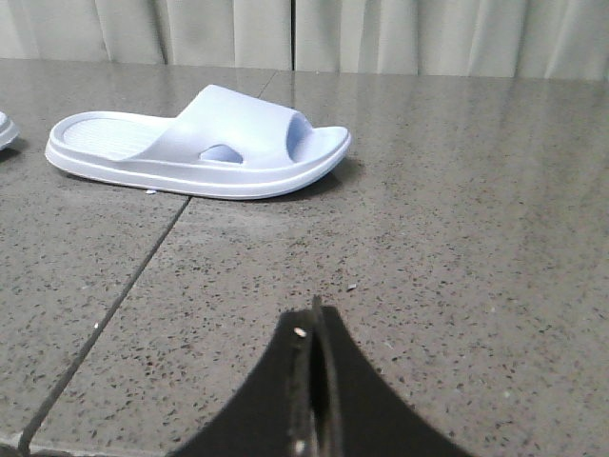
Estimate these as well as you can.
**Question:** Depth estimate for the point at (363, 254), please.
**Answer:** Somewhere near 27.9 cm.

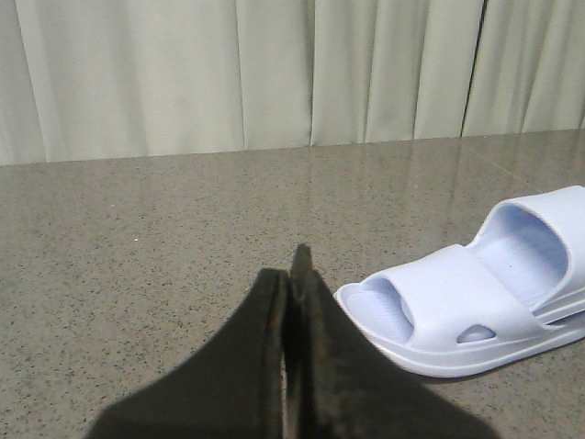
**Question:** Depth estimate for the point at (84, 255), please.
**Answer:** Somewhere near 49.0 cm.

